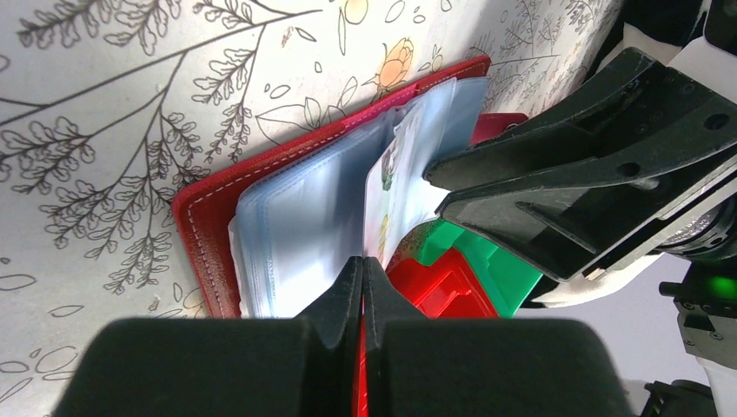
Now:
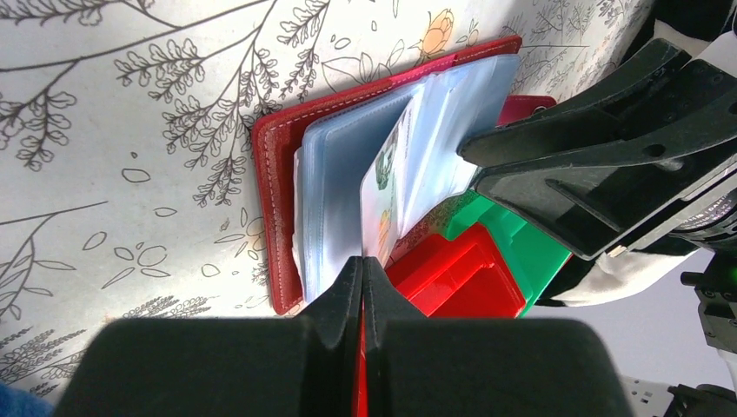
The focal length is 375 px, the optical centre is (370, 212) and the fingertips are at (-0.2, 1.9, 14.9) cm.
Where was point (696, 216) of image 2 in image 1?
[675, 233]
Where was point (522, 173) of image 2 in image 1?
[490, 197]
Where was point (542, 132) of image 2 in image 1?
[512, 152]
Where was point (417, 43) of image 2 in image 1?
[372, 77]
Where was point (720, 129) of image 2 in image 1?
[695, 147]
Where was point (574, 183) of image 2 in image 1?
[546, 205]
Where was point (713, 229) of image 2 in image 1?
[692, 244]
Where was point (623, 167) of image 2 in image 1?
[596, 187]
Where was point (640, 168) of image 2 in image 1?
[614, 188]
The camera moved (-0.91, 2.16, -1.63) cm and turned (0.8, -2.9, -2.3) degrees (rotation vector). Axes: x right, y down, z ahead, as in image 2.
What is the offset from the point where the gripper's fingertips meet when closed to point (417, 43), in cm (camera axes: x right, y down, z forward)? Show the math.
Same point in image 1: (372, 77)
Lens distortion: small
With the camera's turn undone = (372, 77) rotated by (-0.8, 2.9, 2.3) degrees = (396, 83)
Parallax in y = 83 − 43 = 40 px
Pixels from centre = 83 − 212 = -129 px
Depth = (focal length × move down − pixels from centre × move ahead) ÷ parallax = (375 × 2.16 − (-129) × (-1.63)) ÷ 40 = (810 − 210.27) ÷ 40 = 599.73 ÷ 40 = 15.0 cm
Right of the camera = (x − centre x) × depth ÷ focal length = (417 − 370) × 15.0 ÷ 375 = 1.9 cm
Down from the camera = (y − centre y) × depth ÷ focal length = (43 − 212) × 15.0 ÷ 375 = -6.8 cm
Offset = (right, down, depth) − fingertips = (1.9, -6.8, 15.0) − (-0.2, 1.9, 14.9) = (2.1, -8.7, 0.1) cm
Is that point where the fingertips would close? no
